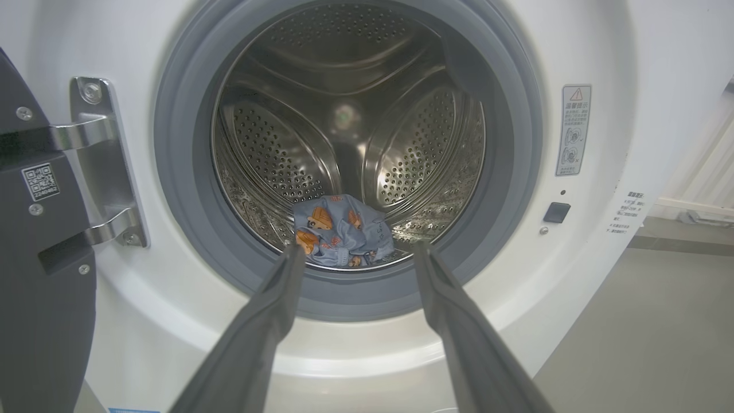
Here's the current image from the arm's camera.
Estimate depth: the surface at 533,96.
A: 35.9 centimeters
B: 23.0 centimeters
C: 56.1 centimeters
Answer:
B
how far between the surface at 121,106 and the surface at 340,72
A: 140.8 centimeters
B: 39.5 centimeters
C: 74.6 centimeters
D: 266.0 centimeters
Answer:
B
Need depth of the surface at 98,253 from the camera.
A: 24.9 centimeters
B: 8.8 centimeters
C: 14.8 centimeters
D: 5.2 centimeters
Answer:
A
What's farther from the viewpoint: the surface at 340,72 or the surface at 121,106?
A: the surface at 340,72
B: the surface at 121,106
Answer:
A
Say the depth of the surface at 82,347.
A: 20.8 centimeters
B: 31.7 centimeters
C: 13.7 centimeters
D: 9.0 centimeters
Answer:
A
